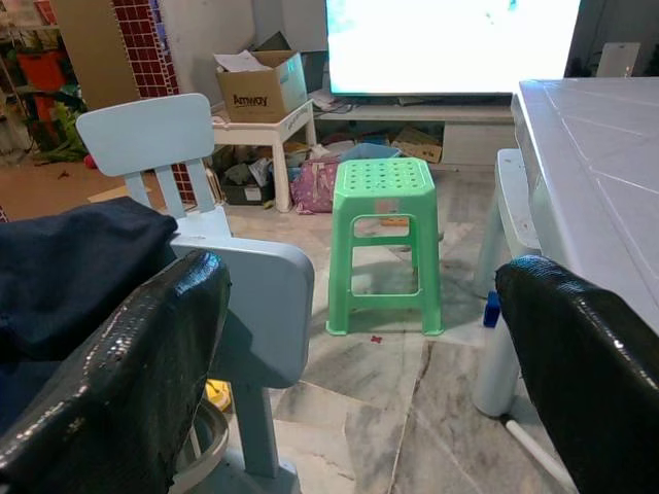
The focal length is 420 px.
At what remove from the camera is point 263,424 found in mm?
526

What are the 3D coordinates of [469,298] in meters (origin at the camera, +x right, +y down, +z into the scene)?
(0.426, 0.174, 1.280)

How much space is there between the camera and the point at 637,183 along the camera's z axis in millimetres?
304

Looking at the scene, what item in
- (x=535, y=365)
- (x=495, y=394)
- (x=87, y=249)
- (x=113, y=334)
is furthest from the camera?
(x=495, y=394)

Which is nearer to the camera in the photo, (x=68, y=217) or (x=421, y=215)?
(x=68, y=217)

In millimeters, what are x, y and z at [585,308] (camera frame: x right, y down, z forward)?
(43, 11, 70)

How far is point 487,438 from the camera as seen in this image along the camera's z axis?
90.5 cm

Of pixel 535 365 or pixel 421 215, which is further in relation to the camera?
pixel 421 215

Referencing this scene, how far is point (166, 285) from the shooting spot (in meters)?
0.074

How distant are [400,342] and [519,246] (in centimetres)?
53.6

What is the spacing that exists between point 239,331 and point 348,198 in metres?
0.615

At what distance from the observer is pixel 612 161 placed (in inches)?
13.65

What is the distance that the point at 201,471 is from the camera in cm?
34.3

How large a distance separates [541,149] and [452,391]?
779mm

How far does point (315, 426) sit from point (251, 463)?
405 mm

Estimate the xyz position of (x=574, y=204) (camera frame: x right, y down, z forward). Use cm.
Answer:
(16.8, -2.6, 28.7)

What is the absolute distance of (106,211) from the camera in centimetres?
45.1

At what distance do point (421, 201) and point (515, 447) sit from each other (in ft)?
1.891

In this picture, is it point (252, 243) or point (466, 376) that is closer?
point (252, 243)

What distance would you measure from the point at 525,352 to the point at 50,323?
1.202ft

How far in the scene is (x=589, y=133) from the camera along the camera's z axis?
41.5 cm

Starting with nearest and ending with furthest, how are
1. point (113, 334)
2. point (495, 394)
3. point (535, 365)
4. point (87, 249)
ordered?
point (113, 334) < point (535, 365) < point (87, 249) < point (495, 394)

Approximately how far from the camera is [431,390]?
101.7cm
